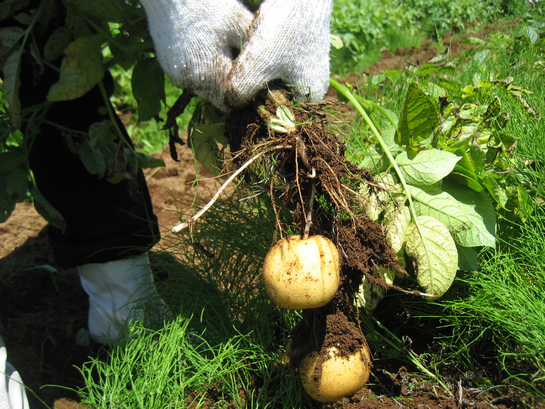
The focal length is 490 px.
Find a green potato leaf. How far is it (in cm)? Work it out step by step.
Pixel: (432, 255)
Edges: (424, 216), (441, 294)
Span in the image = √((441 - 424)² + (294 - 216)²) = 80 px
Actual span ≈ 8.0 cm
Depth = focal length × actual span / span in the image = 490 × 8.0 / 80 = 49.0 cm
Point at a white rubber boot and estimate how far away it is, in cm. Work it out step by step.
Pixel: (115, 294)
Edges: (93, 339), (136, 256)
Span in the image = √((136 - 93)² + (339 - 256)²) = 93 px
Actual span ≈ 13.5 cm
Depth = focal length × actual span / span in the image = 490 × 13.5 / 93 = 71.1 cm
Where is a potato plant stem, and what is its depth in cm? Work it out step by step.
Pixel: (383, 146)
Edges: (334, 79), (427, 253)
Span in the image = √((427 - 334)² + (253 - 79)²) = 197 px
Actual span ≈ 22.5 cm
Depth = focal length × actual span / span in the image = 490 × 22.5 / 197 = 56.0 cm
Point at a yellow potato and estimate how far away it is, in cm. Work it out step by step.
Pixel: (302, 272)
Edges: (267, 291), (338, 252)
Span in the image = √((338 - 267)² + (291 - 252)²) = 81 px
Actual span ≈ 7.2 cm
Depth = focal length × actual span / span in the image = 490 × 7.2 / 81 = 43.6 cm
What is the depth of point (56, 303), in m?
0.794
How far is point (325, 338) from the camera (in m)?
0.475
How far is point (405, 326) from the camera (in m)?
0.579
